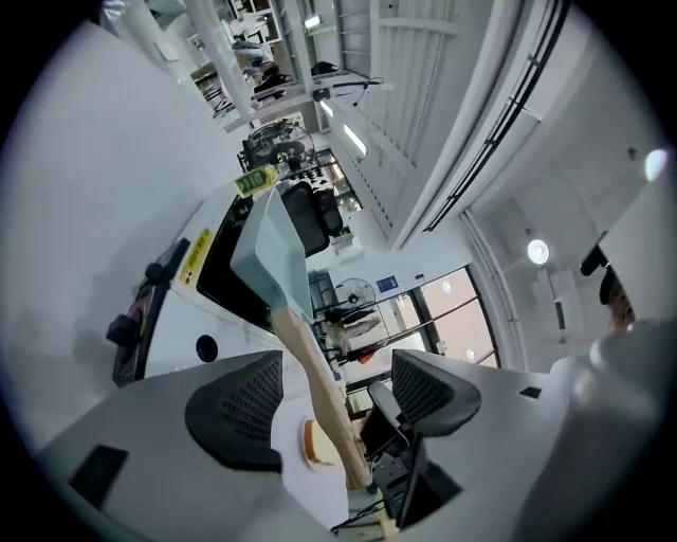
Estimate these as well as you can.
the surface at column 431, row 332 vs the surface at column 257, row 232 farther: the surface at column 431, row 332
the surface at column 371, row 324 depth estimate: 3.28 meters
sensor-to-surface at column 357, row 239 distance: 3.70 meters
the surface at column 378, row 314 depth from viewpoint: 3.59 meters
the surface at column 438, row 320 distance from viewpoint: 3.53 meters
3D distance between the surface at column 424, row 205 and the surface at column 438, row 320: 2.84 meters
